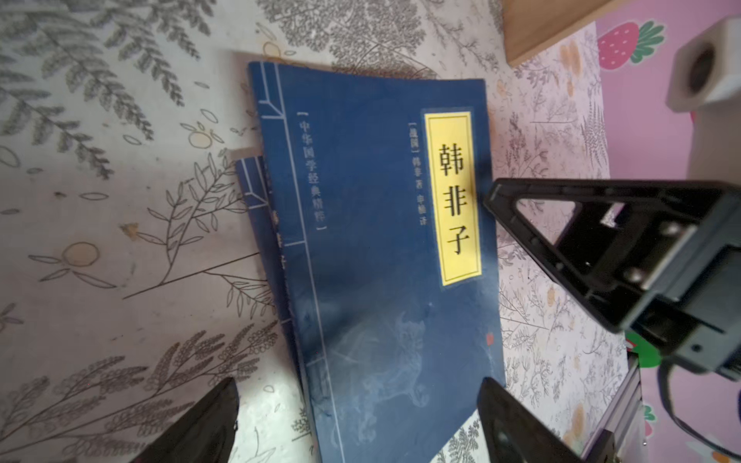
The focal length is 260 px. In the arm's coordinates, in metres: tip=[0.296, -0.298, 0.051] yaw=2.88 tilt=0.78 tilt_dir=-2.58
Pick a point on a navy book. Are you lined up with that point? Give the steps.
Navy book: at (379, 158)
Where the gripper would land if lowered straight down: (323, 369)
Offset right in the image: about 0.025 m
Offset up in the image: about 0.093 m
Image right, in the arm's axes = (cos(yaw), sin(yaw)) = (cos(2.88), sin(2.88)) = (-0.966, 0.259)
Image up, in the arm's axes = (-sin(yaw), cos(yaw)) = (-0.259, -0.966)
Move = offset right * image right + offset up * image up = 0.025 * (-0.966, 0.259) + 0.093 * (-0.259, -0.966) = (-0.048, -0.083) m
Goal = tip + move = (0.296, -0.298) + (-0.048, -0.083) = (0.248, -0.381) m
Distance to move = sqrt((-0.048)^2 + (-0.083)^2) = 0.096 m
Lined up (within 0.02 m)? 0.096 >= 0.02, so no
